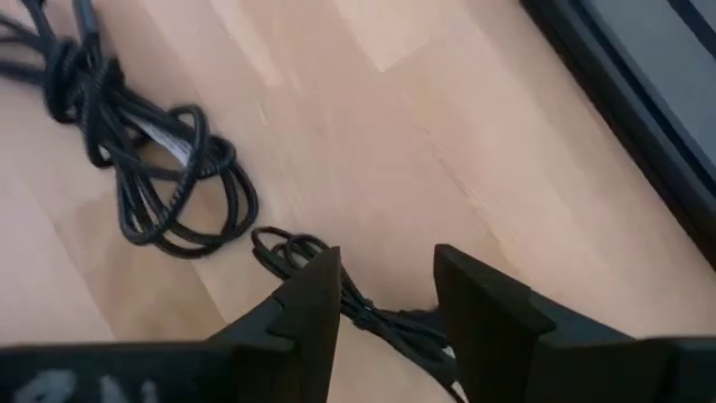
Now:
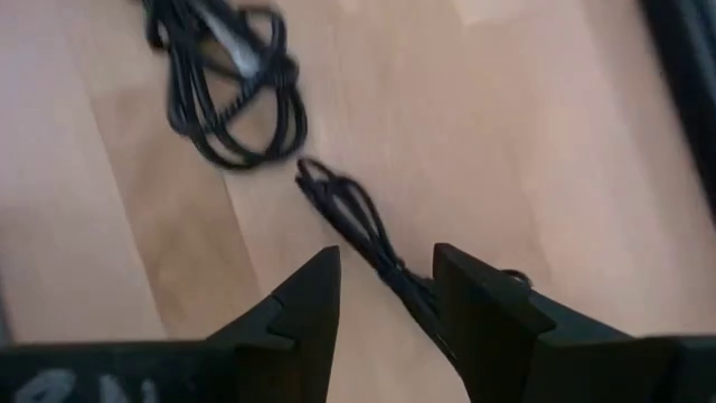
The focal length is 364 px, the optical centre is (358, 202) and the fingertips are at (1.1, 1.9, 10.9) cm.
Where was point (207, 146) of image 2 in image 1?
[167, 242]
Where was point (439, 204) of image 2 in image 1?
[396, 240]
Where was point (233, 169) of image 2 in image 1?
[197, 256]
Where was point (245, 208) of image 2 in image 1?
[217, 287]
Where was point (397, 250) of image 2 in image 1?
[363, 292]
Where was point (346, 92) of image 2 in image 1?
[286, 160]
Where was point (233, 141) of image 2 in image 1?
[188, 230]
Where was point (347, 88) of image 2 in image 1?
[286, 156]
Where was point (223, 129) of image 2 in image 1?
[175, 222]
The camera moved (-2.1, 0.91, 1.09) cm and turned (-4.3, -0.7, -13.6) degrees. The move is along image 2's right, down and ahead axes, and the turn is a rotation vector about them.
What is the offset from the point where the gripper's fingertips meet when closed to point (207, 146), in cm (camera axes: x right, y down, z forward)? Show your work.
Match in image 1: (167, 242)
Lens distortion: small
Without the rotation = (167, 242) rotated by (4.3, 0.7, 13.6) degrees = (172, 170)
Shift in x = 172 − 207 = -35 px
Pixels from centre = 172 − 358 = -186 px
Depth = (focal length × move right − pixels from centre × move ahead) ÷ shift = (364 × (-2.1) − (-186) × 1.09) ÷ (-35) = (-764.4 − (-202.74)) ÷ (-35) = -561.66 ÷ (-35) = 16.0 cm
Right of the camera = (x − centre x) × depth ÷ focal length = (207 − 358) × 16.0 ÷ 364 = -6.6 cm
Down from the camera = (y − centre y) × depth ÷ focal length = (146 − 202) × 16.0 ÷ 364 = -2.5 cm
Offset = (right, down, depth) − fingertips = (-6.6, -2.5, 16.0) − (1.1, 1.9, 10.9) = (-7.7, -4.4, 5.1) cm
Would the fingertips close on that exact spot? no
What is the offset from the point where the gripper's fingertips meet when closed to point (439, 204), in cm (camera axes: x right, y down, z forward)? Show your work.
Match in image 1: (396, 240)
Lens distortion: small
Without the rotation = (396, 240) rotated by (4.3, 0.7, 13.6) degrees = (393, 221)
Shift in x = 393 − 439 = -46 px
Pixels from centre = 393 − 358 = 35 px
Depth = (focal length × move right − pixels from centre × move ahead) ÷ shift = (364 × (-2.1) − 35 × 1.09) ÷ (-46) = (-764.4 − 38.15) ÷ (-46) = -802.55 ÷ (-46) = 17.4 cm
Right of the camera = (x − centre x) × depth ÷ focal length = (439 − 358) × 17.4 ÷ 364 = 3.9 cm
Down from the camera = (y − centre y) × depth ÷ focal length = (204 − 202) × 17.4 ÷ 364 = 0.1 cm
Offset = (right, down, depth) − fingertips = (3.9, 0.1, 17.4) − (1.1, 1.9, 10.9) = (2.8, -1.8, 6.5) cm
Would the fingertips close on that exact spot? no
